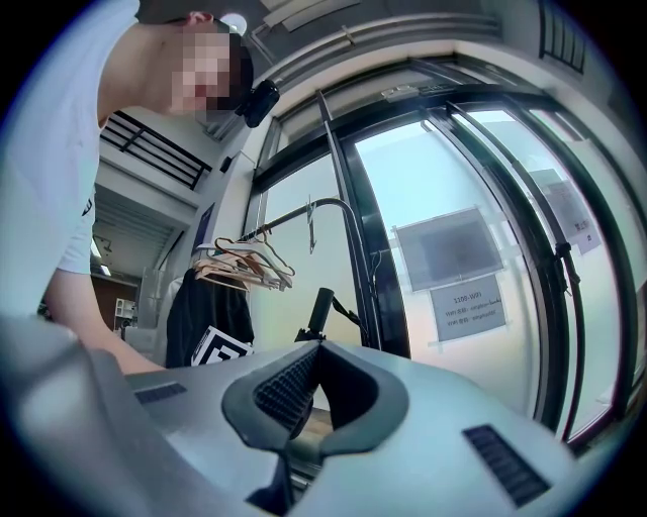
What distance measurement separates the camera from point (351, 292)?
699mm

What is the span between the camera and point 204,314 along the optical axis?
48.3 cm

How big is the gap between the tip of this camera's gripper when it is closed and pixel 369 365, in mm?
48

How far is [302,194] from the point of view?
3.716ft

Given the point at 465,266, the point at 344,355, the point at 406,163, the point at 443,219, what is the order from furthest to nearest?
the point at 406,163, the point at 443,219, the point at 465,266, the point at 344,355

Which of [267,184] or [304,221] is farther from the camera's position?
[267,184]

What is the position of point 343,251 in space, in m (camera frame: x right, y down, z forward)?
(0.103, -0.053, 0.781)

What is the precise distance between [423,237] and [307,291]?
62.4cm

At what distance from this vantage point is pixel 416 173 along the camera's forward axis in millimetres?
683

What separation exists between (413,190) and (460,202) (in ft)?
0.767

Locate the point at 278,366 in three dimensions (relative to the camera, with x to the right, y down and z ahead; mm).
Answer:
(-24, 55, 70)

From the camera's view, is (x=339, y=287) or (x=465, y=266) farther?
(x=339, y=287)

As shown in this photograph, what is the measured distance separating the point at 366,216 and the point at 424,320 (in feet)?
1.799

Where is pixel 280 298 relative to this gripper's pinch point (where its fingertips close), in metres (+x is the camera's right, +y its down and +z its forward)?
(-0.251, 0.167, 0.785)

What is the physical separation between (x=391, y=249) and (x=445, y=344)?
1.477 ft

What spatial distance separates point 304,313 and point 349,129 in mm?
1389

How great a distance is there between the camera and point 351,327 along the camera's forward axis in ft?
2.141

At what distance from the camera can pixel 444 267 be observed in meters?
0.523

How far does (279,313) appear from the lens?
863 mm

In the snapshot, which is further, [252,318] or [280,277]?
[252,318]

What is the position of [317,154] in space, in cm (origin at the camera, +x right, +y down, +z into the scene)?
(-4.5, -92.4, 115.5)

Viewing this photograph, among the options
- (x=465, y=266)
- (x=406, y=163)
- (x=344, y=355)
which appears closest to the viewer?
(x=344, y=355)

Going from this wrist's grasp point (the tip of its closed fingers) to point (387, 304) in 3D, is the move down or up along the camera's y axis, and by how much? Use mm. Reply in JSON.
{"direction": "down", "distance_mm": 122}

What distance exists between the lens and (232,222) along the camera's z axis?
1.106 meters

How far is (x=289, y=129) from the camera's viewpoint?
85.77 inches

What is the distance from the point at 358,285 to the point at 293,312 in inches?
16.59

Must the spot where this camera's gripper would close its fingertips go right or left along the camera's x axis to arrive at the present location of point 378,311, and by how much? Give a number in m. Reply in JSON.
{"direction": "right", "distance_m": 0.236}
